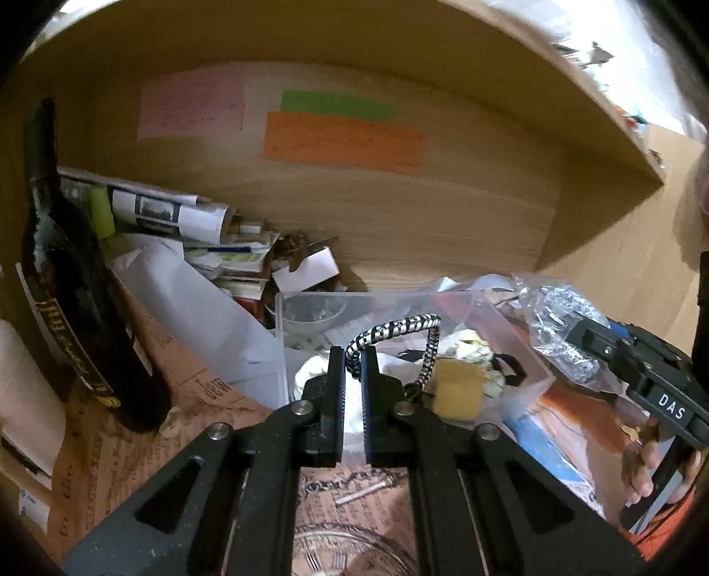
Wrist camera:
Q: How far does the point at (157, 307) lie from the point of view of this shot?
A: approx. 190 mm
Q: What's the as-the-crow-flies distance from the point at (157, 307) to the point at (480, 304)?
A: approx. 361 mm
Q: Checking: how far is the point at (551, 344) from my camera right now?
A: approx. 131 mm
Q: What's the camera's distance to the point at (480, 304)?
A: approx. 327 mm
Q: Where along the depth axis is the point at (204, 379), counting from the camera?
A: approx. 192 mm
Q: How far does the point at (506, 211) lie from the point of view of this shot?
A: approx. 399 mm
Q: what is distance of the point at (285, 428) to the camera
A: approx. 69 mm
